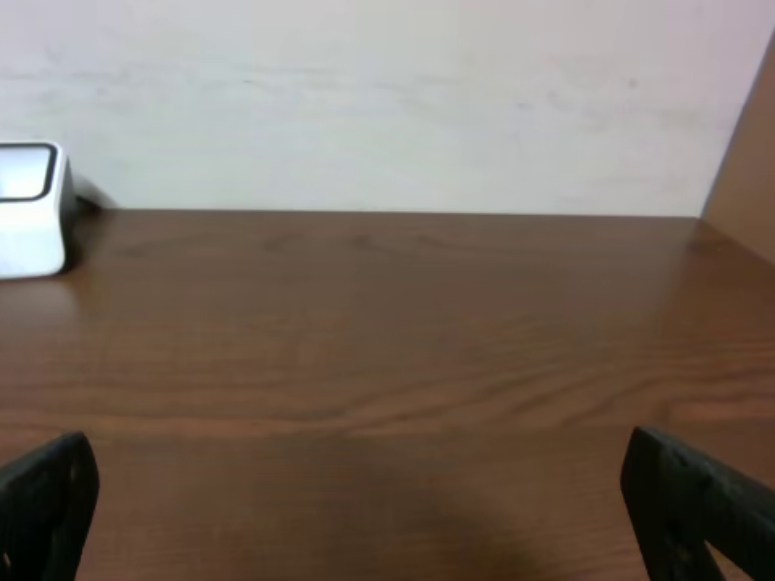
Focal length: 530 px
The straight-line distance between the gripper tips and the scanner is 442mm.
